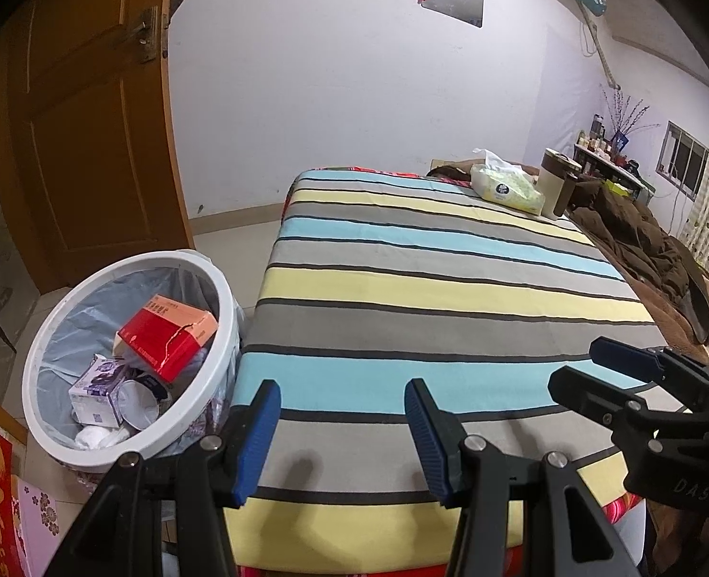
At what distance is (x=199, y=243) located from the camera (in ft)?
3.882

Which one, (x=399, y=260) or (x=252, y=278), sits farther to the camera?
(x=252, y=278)

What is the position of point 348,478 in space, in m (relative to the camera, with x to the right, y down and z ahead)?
(-0.002, 0.104, 0.137)

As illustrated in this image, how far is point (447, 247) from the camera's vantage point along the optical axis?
33.6 cm

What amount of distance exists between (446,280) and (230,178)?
3.949ft

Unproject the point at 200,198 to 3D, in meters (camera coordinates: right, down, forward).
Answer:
(-0.701, -0.428, 1.175)

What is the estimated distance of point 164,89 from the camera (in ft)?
1.720

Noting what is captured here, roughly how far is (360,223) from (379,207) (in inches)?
2.44

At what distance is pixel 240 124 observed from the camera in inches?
40.79

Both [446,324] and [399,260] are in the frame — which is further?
[399,260]

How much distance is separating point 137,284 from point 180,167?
3.516ft

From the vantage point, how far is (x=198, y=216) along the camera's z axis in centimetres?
120.0

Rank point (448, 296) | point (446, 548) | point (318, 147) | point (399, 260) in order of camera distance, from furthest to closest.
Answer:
point (318, 147) > point (399, 260) > point (448, 296) > point (446, 548)

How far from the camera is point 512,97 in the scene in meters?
1.315

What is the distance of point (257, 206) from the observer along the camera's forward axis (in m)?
1.296

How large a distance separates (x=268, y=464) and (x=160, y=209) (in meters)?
0.900

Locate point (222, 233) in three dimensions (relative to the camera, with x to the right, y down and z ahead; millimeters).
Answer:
(-611, -264, 1254)

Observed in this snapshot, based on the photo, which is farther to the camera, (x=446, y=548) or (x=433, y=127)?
(x=433, y=127)

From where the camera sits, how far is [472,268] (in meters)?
0.309

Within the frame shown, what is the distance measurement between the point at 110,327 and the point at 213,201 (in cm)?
111.7

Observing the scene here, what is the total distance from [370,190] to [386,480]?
40.4cm

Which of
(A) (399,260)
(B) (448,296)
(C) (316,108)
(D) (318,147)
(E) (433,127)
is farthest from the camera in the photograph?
(E) (433,127)

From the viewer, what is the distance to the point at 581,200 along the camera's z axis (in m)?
0.638
